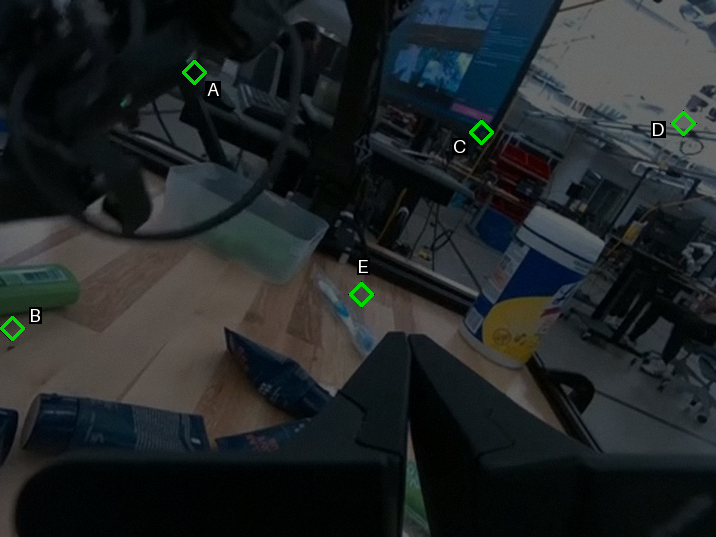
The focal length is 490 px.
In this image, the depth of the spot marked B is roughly 324 mm.
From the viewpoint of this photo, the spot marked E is 664 mm away.
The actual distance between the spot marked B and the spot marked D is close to 5990 mm.
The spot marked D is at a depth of 4879 mm.
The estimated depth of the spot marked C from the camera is 1021 mm.
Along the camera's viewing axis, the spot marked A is 352 mm out.
